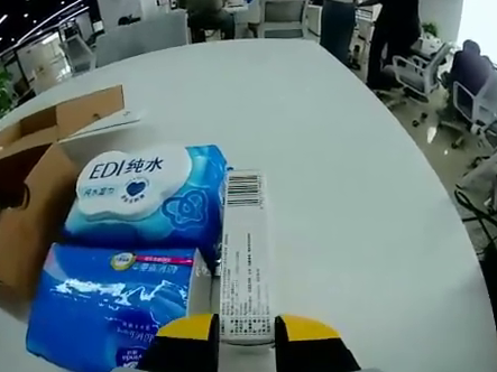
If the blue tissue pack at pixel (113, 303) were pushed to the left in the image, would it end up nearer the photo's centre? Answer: no
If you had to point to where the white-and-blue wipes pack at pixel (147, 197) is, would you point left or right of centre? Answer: left
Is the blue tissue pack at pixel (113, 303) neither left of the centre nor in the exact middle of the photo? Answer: no
